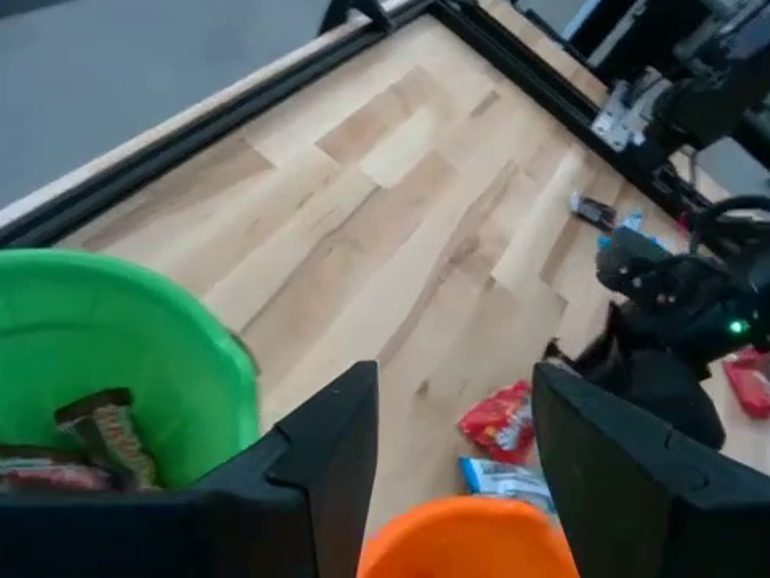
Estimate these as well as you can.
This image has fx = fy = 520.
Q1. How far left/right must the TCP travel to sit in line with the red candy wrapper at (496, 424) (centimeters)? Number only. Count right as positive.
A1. 6.0

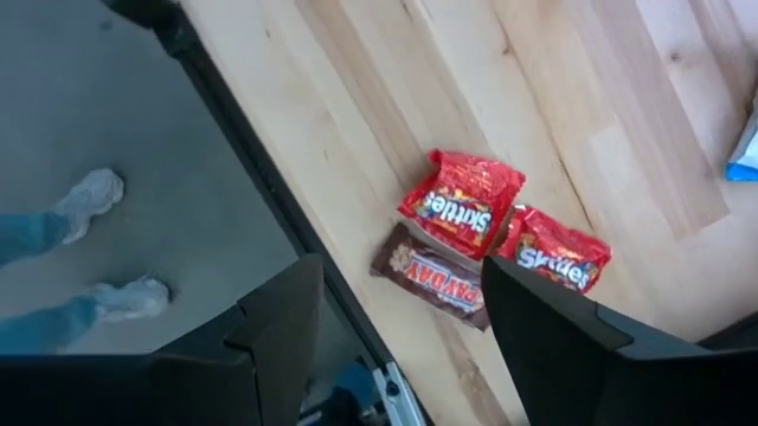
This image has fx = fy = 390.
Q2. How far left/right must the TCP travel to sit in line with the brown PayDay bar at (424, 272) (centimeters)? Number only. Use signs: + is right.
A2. 2.2

